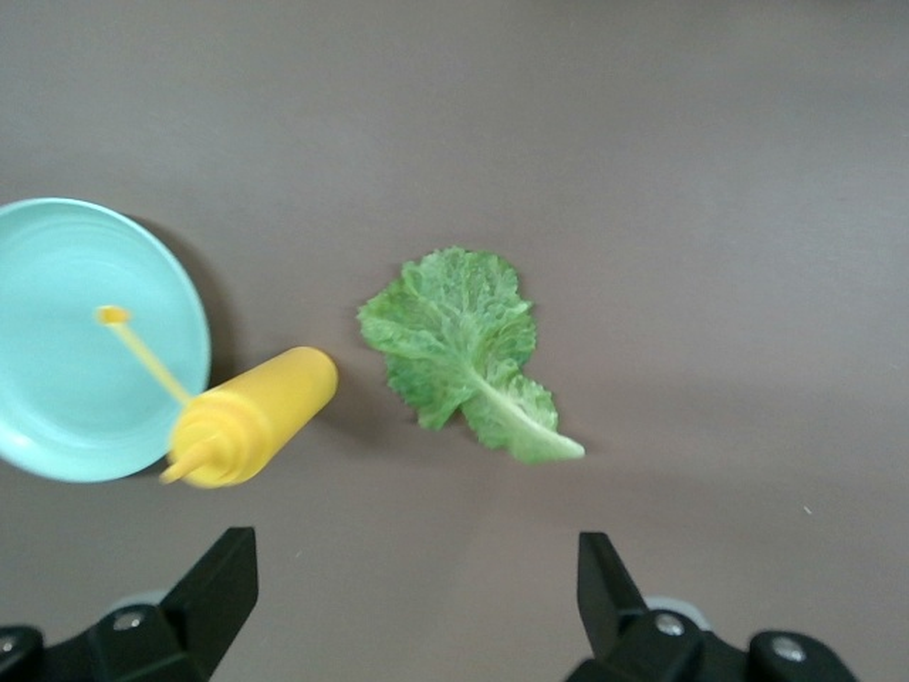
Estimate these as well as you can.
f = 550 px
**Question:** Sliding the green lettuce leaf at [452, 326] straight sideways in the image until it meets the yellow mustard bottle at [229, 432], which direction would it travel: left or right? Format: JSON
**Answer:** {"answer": "left"}

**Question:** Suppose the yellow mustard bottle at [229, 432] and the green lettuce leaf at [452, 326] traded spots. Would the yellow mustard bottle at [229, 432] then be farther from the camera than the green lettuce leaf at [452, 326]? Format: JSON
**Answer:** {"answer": "yes"}

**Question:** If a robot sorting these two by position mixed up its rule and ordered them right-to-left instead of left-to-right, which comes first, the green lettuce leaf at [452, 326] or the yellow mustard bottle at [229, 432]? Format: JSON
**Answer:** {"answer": "the green lettuce leaf"}

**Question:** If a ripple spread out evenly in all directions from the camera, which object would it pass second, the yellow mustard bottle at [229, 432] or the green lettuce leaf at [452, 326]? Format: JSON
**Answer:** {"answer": "the green lettuce leaf"}

